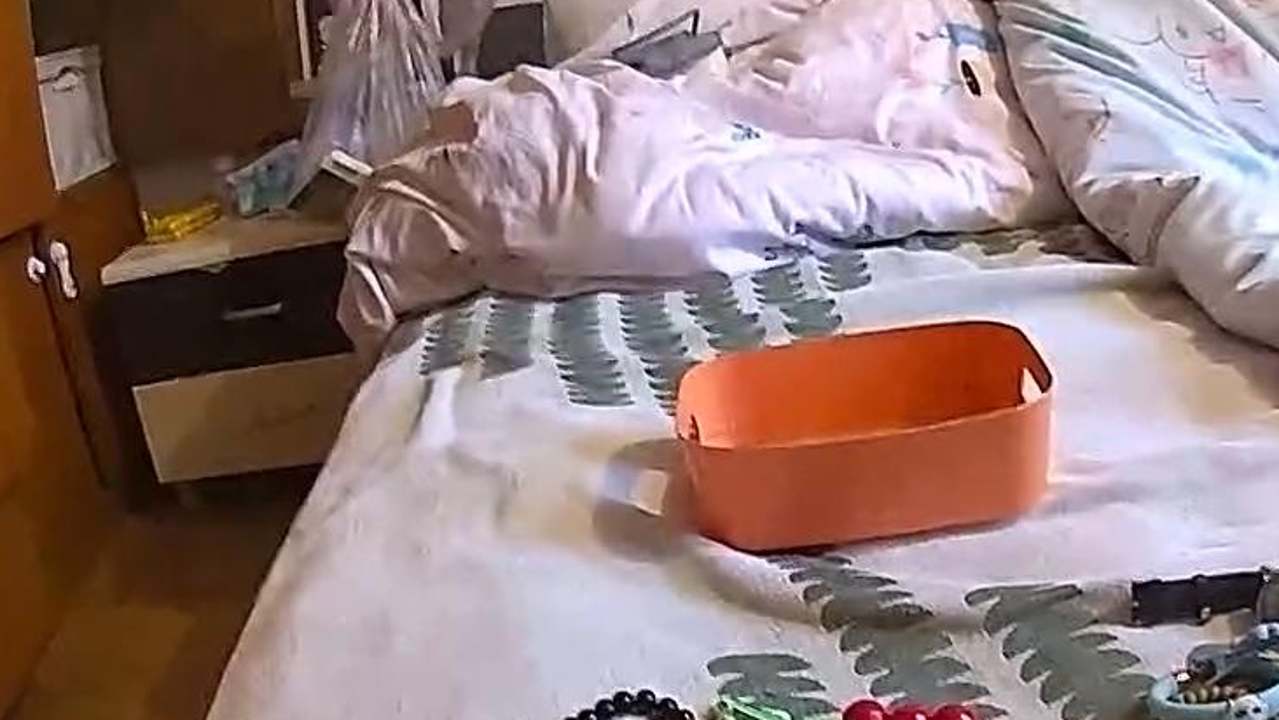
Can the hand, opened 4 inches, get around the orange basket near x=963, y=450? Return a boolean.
false
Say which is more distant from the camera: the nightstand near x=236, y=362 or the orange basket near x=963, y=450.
The nightstand.
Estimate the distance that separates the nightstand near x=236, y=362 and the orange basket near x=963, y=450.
Looks like 1.302 meters.
